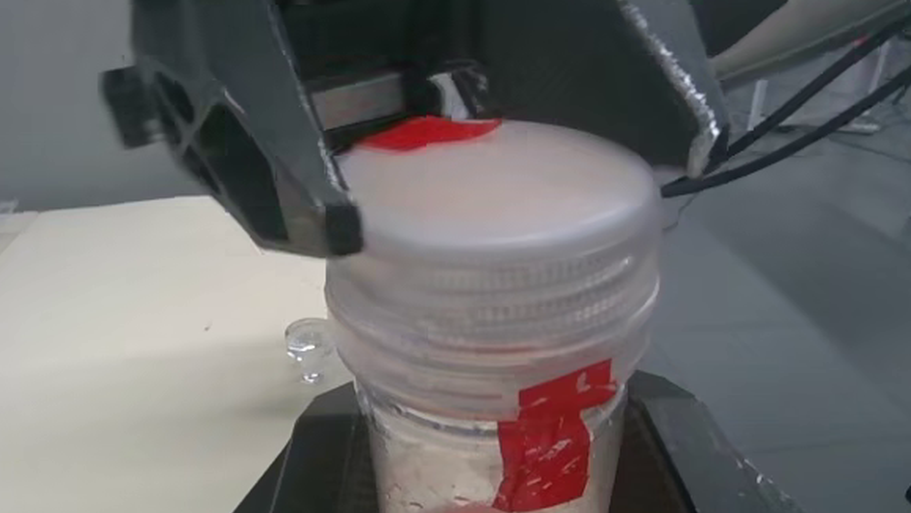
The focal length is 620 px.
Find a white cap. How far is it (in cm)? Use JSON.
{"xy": [501, 277], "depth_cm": 5.6}
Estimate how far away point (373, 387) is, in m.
0.07
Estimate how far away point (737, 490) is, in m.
0.06
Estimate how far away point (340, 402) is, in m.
0.08
